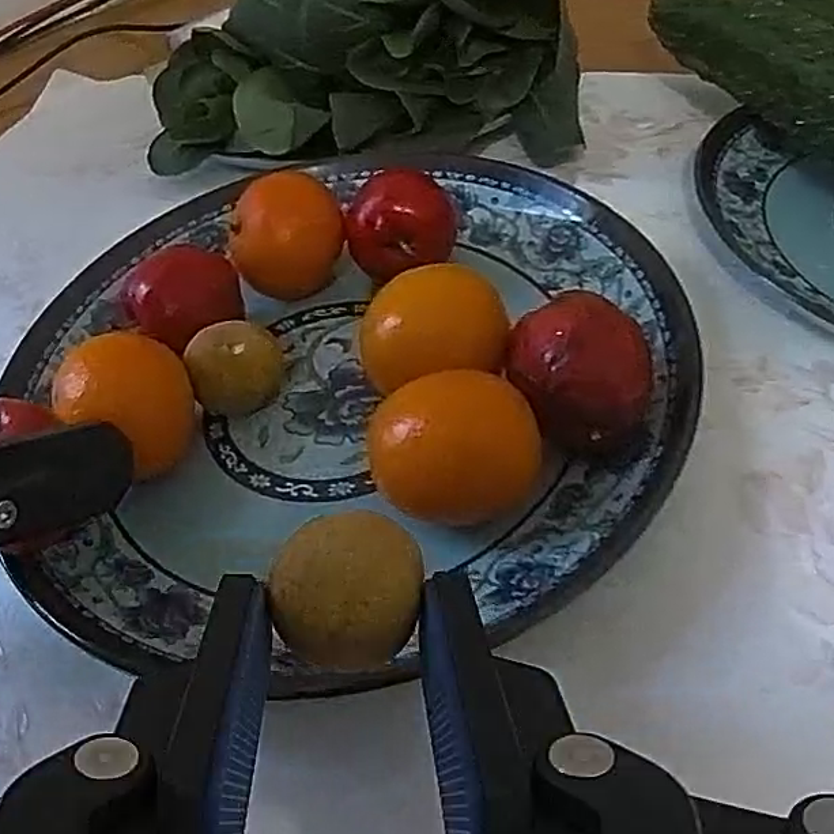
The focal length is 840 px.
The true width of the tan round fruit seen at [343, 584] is 0.022 m.
